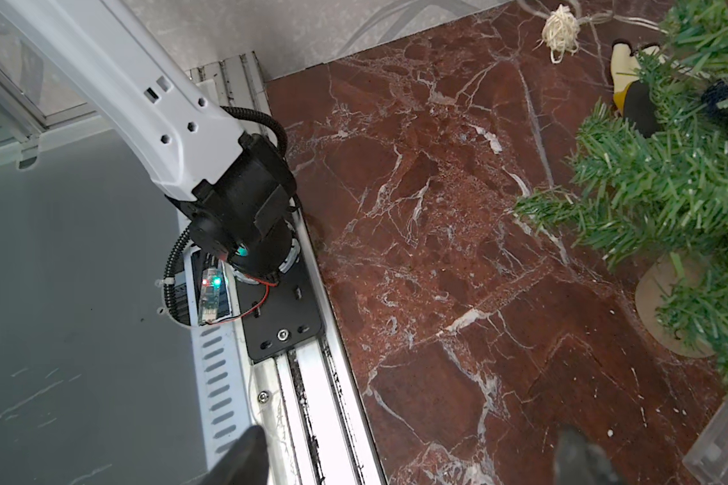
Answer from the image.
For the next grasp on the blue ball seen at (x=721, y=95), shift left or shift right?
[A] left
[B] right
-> [B]
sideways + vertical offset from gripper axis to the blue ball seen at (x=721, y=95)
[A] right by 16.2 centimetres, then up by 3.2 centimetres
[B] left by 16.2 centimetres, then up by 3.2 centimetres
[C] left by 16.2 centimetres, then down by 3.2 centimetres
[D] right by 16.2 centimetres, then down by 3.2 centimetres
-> [A]
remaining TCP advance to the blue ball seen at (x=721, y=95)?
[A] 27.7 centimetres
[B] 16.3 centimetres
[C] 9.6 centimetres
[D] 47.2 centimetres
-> [B]
